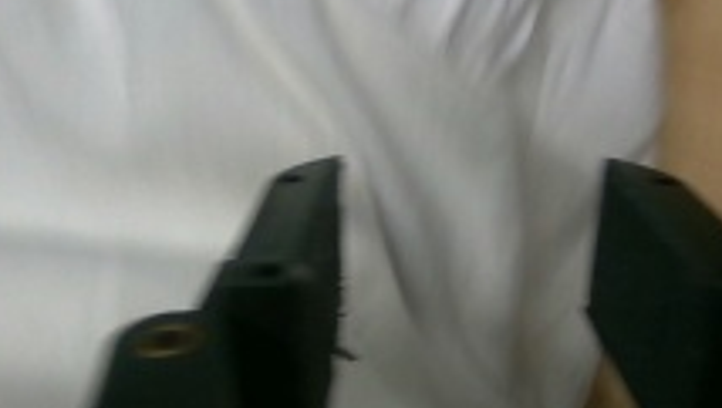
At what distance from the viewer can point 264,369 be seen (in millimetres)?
76

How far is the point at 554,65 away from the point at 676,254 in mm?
81

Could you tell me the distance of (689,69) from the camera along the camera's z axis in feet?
0.482

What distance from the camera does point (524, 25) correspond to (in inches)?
5.91

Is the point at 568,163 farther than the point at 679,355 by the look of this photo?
Yes

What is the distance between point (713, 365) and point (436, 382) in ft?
0.173

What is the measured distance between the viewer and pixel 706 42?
0.151 meters

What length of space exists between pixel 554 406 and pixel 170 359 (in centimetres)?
7.4

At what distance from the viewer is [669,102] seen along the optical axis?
5.57 inches

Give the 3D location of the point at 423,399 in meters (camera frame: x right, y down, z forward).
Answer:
(0.010, 0.030, 0.115)

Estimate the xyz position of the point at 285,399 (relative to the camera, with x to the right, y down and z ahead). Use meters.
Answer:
(-0.008, 0.020, 0.076)

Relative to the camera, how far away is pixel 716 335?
6.9 centimetres

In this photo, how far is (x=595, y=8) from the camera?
15.4cm

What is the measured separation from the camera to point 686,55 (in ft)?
0.489

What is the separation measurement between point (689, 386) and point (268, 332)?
0.042m
